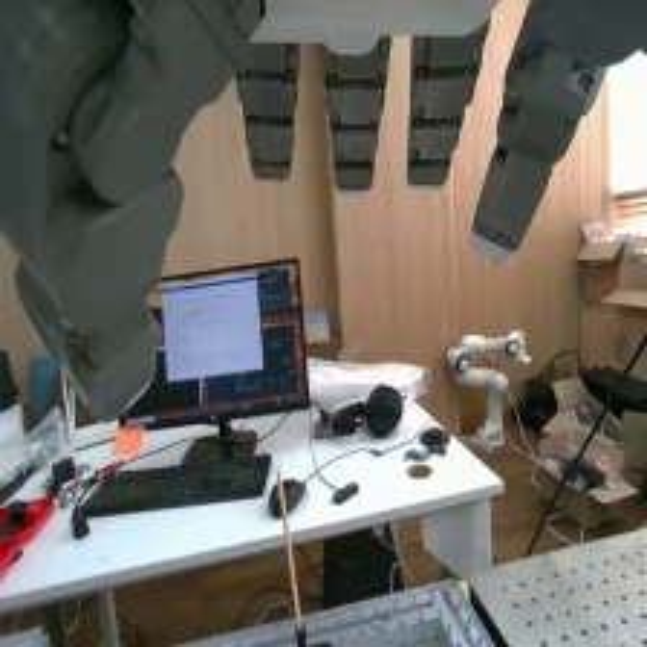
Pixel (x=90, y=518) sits 0.90m from the camera.
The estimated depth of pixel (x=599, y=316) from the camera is 3.01m.
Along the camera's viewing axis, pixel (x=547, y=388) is 3.07m out.
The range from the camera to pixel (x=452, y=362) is 2.64m.
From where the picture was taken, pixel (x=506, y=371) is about 3.04m away.
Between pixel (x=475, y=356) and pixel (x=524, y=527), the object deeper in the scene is pixel (x=475, y=356).
